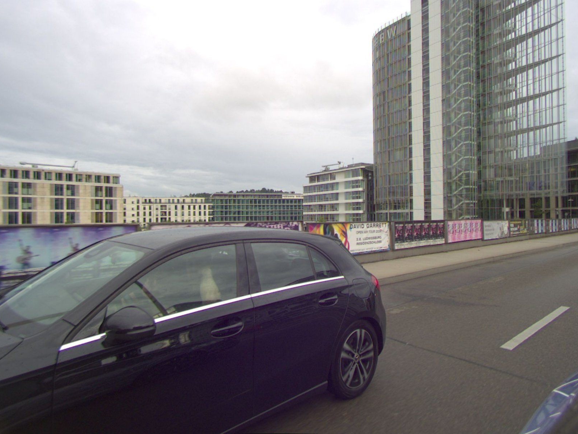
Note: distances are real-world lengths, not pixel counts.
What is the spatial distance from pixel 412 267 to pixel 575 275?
157 inches

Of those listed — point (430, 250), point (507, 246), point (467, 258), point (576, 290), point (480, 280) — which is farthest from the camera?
point (507, 246)

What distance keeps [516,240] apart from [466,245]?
253 inches

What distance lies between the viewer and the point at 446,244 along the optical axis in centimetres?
1418

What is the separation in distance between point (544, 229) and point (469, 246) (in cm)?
1233

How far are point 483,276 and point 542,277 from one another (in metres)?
1.42

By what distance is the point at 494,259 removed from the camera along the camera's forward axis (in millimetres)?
12369

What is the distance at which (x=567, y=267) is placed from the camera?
408 inches

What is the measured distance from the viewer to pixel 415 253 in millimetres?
12374

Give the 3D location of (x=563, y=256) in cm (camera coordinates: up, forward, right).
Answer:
(-139, 1328, 1050)

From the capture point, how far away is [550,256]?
520 inches

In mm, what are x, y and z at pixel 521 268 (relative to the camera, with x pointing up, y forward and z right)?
(-1408, 10311, 6960)

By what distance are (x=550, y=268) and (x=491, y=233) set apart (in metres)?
7.41

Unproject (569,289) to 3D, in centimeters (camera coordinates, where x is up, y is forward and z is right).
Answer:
(-143, 739, 596)

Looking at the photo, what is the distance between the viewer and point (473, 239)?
15970 millimetres

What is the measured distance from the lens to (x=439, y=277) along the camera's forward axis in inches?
345

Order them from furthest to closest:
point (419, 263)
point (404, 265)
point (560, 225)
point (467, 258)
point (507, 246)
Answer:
point (560, 225)
point (507, 246)
point (467, 258)
point (419, 263)
point (404, 265)

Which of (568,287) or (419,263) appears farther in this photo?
(419,263)

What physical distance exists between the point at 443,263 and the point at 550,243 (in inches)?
447

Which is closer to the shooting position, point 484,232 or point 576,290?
point 576,290

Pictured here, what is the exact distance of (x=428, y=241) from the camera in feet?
42.4

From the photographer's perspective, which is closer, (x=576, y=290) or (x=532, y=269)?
(x=576, y=290)

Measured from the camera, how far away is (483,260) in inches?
461
